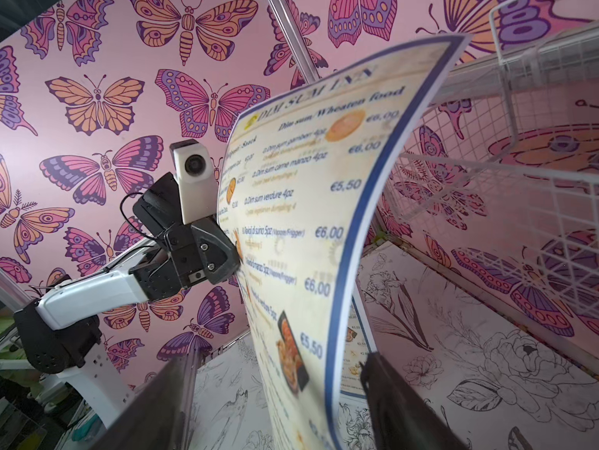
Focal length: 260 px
The distance from the camera to the menu @ (315, 145) is 102 mm.
The lateral correction needed for the menu @ (315, 145) is to the right.
